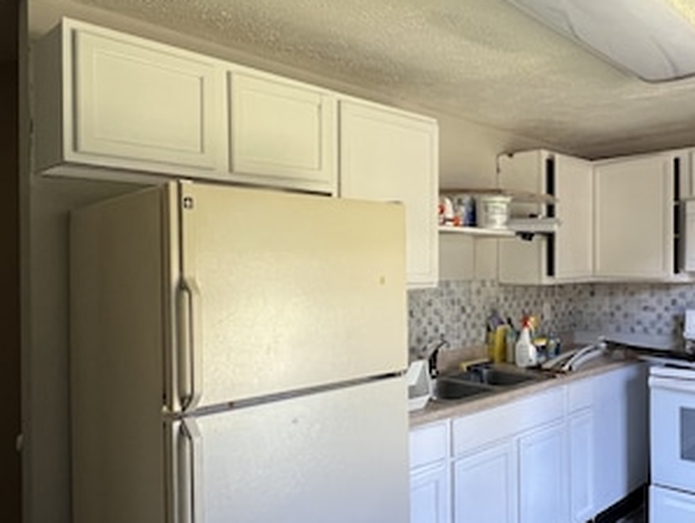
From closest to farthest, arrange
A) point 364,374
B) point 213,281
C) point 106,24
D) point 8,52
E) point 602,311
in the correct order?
point 213,281 → point 364,374 → point 106,24 → point 8,52 → point 602,311

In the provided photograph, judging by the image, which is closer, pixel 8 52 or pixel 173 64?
pixel 173 64

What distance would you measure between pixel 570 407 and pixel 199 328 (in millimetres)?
2070

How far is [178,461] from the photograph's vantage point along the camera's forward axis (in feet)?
4.85

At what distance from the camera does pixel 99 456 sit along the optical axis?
185 cm

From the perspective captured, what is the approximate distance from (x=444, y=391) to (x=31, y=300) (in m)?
1.78

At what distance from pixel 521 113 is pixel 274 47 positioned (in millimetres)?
1435

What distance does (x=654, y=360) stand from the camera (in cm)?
330

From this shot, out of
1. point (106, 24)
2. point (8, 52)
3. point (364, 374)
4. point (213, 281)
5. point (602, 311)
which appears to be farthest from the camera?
point (602, 311)

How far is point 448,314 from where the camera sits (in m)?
3.24

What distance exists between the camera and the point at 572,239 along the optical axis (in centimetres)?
348

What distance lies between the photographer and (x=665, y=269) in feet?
10.8

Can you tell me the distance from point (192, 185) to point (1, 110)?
177 cm

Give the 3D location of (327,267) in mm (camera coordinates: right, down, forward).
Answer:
(-41, 17, 1739)

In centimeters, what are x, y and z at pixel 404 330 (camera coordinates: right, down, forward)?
(19, 21, 193)

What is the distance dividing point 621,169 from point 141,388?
9.72 feet

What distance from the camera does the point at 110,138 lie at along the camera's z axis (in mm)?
1877

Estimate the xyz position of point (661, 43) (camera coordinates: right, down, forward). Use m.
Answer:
(1.05, -0.72, 1.96)

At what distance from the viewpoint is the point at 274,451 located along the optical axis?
162 centimetres

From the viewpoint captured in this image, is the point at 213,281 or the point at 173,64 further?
the point at 173,64

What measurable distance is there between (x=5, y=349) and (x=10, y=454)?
452 millimetres

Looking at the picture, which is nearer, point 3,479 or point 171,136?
point 171,136

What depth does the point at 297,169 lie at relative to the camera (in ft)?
7.39
